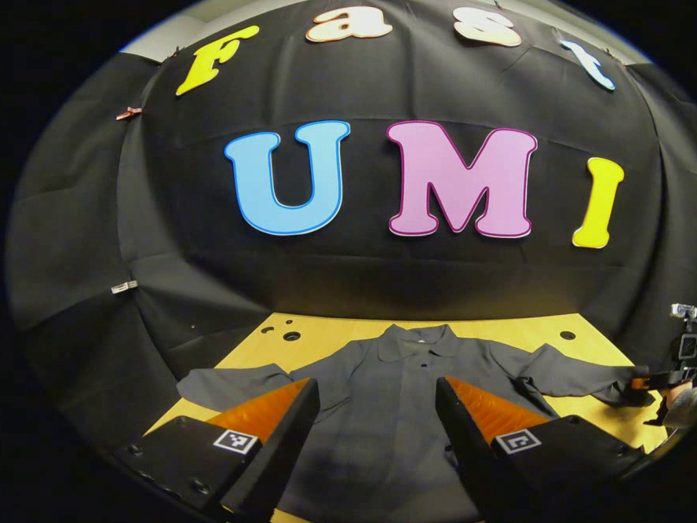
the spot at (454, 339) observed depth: 62.6 centimeters
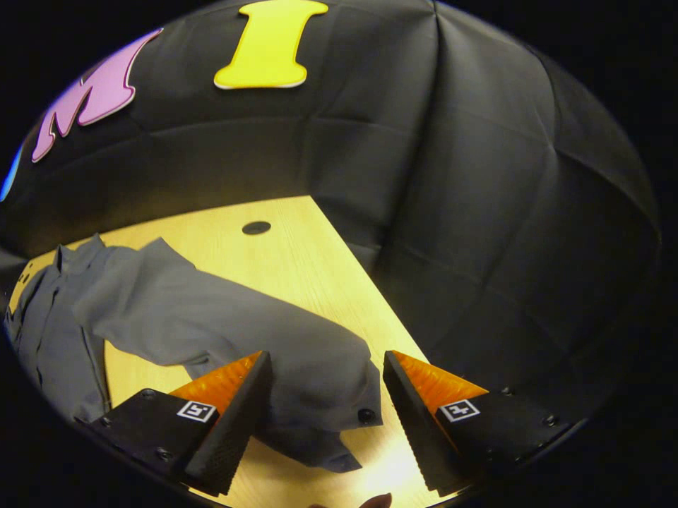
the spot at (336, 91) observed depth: 35.2 centimeters
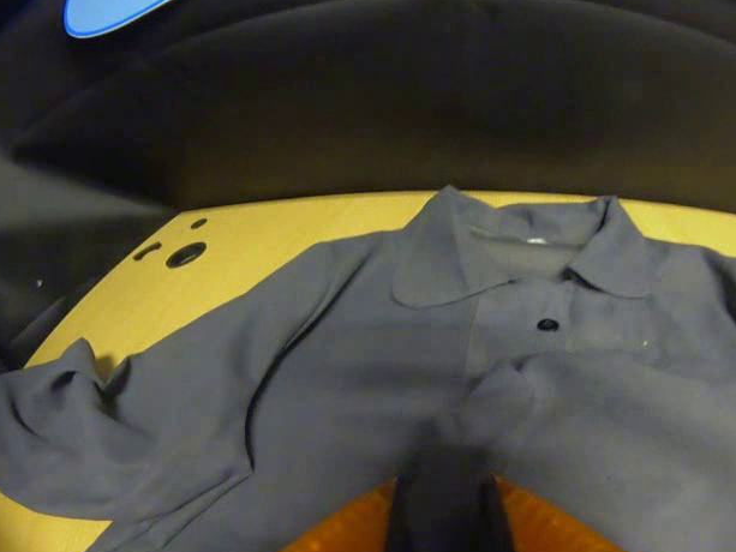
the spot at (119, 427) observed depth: 20.2 centimeters
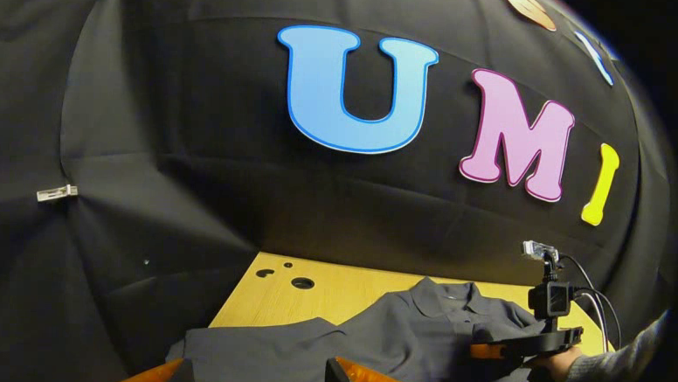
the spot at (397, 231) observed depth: 68.9 centimeters
